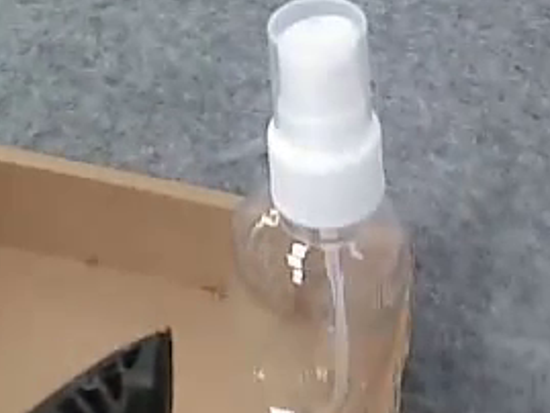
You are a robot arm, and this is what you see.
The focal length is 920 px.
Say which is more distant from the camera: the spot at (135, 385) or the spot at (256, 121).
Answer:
I'd go with the spot at (256, 121).
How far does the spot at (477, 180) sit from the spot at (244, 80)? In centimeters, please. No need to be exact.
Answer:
My estimate is 10 centimetres.
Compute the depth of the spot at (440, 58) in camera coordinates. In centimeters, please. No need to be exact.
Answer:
Its depth is about 36 centimetres.
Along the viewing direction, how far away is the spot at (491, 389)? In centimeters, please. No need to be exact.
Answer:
I'd estimate 28 centimetres.
